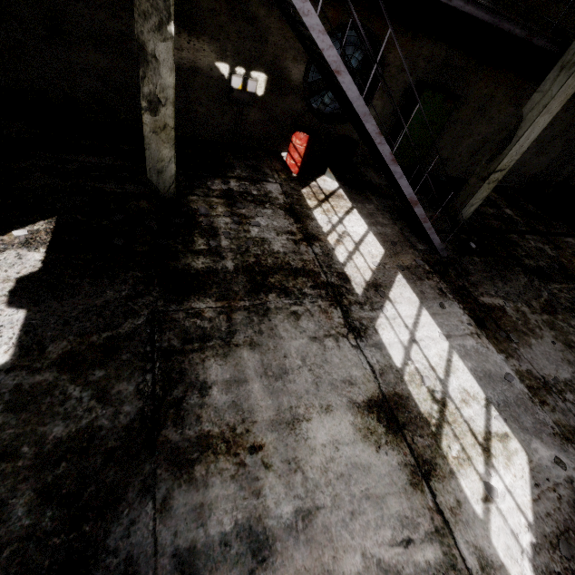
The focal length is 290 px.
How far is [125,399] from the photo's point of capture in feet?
10.2

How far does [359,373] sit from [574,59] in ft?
25.3

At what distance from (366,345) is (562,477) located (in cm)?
300

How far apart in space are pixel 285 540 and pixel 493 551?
2.28m

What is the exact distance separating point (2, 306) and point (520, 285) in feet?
31.7

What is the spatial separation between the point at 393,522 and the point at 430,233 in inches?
202

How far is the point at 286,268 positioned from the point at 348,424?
8.89 feet

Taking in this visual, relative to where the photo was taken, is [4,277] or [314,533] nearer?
[314,533]

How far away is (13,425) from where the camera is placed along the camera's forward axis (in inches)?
106

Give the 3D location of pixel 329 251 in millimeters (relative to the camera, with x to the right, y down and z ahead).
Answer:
(852, -720, 5847)

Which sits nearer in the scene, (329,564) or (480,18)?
(329,564)

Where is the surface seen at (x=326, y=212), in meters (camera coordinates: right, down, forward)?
(0.91, -1.76, 6.85)

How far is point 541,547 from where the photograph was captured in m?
3.20

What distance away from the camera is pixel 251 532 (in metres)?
2.64

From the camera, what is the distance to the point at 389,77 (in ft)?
25.7

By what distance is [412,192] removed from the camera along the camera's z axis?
16.8ft

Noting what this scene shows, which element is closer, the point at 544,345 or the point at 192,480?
the point at 192,480

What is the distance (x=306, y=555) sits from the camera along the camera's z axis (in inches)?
104

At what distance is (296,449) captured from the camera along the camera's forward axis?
321cm

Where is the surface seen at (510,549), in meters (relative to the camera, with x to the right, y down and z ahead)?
(2.40, 2.82, 3.10)

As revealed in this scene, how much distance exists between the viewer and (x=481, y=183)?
766cm

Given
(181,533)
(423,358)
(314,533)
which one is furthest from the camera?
(423,358)

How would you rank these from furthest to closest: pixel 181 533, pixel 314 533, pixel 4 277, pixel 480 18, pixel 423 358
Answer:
pixel 480 18 > pixel 423 358 > pixel 4 277 > pixel 314 533 > pixel 181 533
